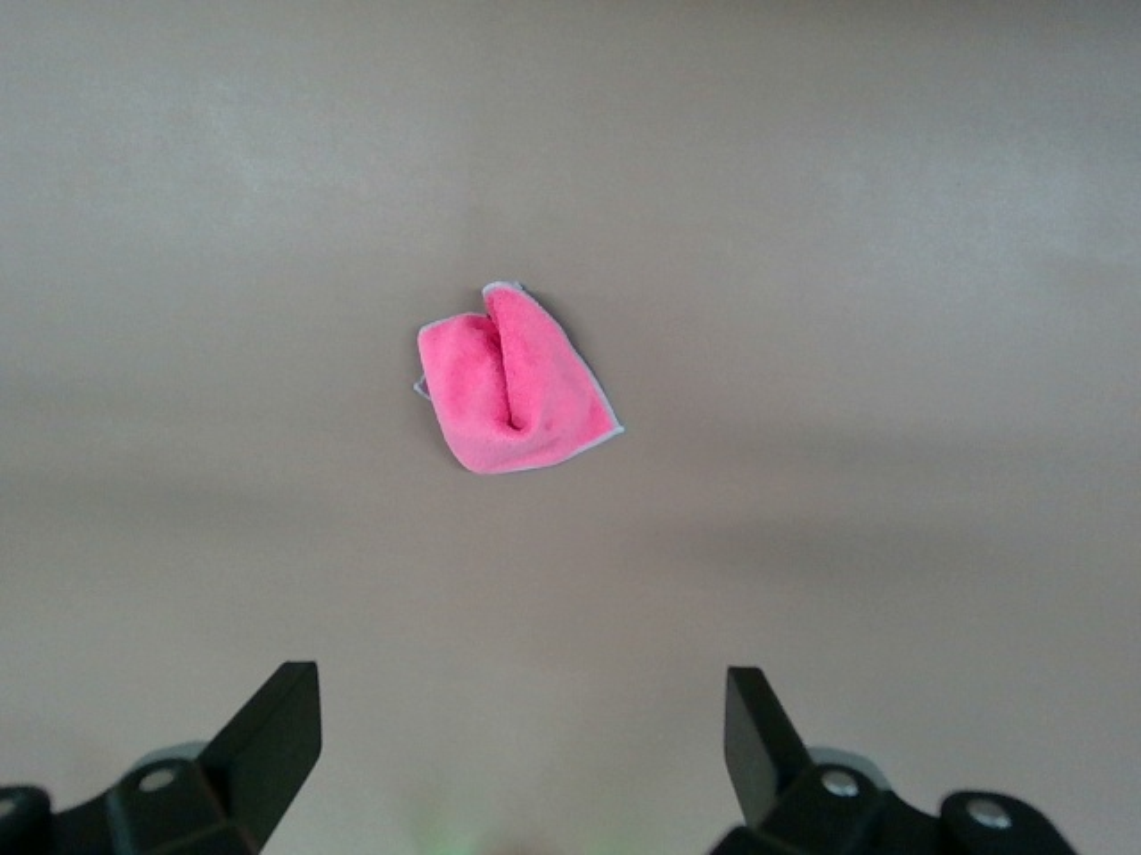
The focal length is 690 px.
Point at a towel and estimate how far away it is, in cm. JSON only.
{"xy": [514, 383], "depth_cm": 51.2}
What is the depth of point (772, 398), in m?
0.58
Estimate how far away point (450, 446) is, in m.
0.55
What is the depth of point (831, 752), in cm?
64.7
